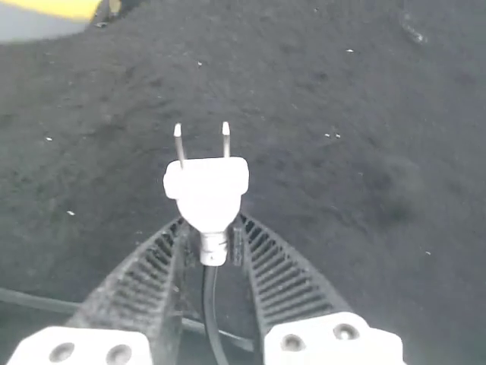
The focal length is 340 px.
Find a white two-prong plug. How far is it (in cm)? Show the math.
Location: (206, 188)
Edges: (163, 181), (240, 199)
Size in pixels = sqrt((240 - 163)^2 + (199 - 181)^2) = 79 px
Physical size ≈ 2.6 cm
Depth = focal length * physical size / size in pixels = 340 * 2.6 / 79 = 11.2 cm
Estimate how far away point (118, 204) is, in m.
0.17
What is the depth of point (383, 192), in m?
0.20
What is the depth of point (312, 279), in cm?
9.3
